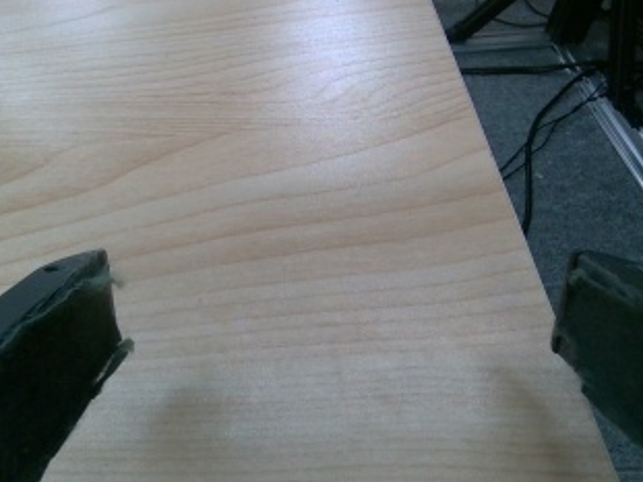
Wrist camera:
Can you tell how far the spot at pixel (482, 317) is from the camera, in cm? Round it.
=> It's roughly 12 cm from the lens.
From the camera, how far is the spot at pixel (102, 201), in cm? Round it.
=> 14 cm from the camera.
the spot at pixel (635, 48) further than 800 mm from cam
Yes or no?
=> yes
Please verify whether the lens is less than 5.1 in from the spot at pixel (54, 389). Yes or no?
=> yes
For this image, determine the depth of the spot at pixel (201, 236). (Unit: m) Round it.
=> Its depth is about 0.13 m.
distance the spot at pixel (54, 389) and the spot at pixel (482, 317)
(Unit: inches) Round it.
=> Around 4 in.
